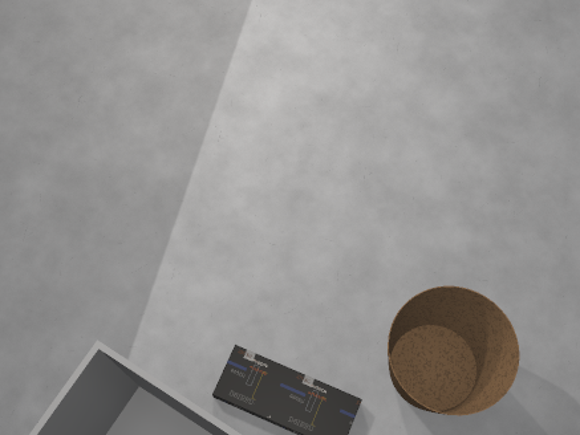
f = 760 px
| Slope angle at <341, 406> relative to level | 0 degrees |
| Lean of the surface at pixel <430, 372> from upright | 90 degrees |
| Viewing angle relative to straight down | 21 degrees |
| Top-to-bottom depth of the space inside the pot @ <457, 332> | 101 mm |
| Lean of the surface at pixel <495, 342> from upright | 9 degrees |
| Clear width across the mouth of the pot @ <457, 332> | 127 mm |
